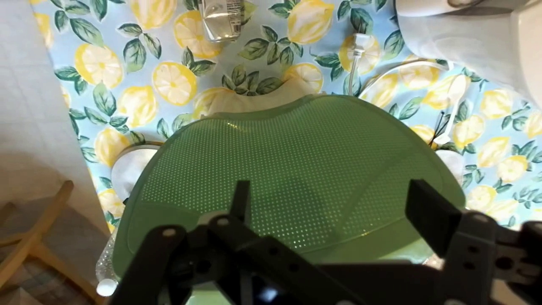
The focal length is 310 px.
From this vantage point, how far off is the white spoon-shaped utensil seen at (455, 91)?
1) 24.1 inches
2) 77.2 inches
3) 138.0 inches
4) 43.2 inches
1) 24.1 inches
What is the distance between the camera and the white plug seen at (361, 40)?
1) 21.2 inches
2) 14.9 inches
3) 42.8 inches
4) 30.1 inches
1) 21.2 inches
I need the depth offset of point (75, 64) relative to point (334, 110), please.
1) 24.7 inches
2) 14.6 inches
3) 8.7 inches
3) 8.7 inches
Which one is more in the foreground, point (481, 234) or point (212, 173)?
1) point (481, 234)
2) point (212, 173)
1) point (481, 234)
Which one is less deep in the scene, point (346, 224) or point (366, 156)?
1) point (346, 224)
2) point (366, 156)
1) point (346, 224)
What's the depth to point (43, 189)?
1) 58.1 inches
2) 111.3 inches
1) 58.1 inches
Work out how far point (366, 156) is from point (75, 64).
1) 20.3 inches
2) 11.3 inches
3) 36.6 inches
1) 20.3 inches
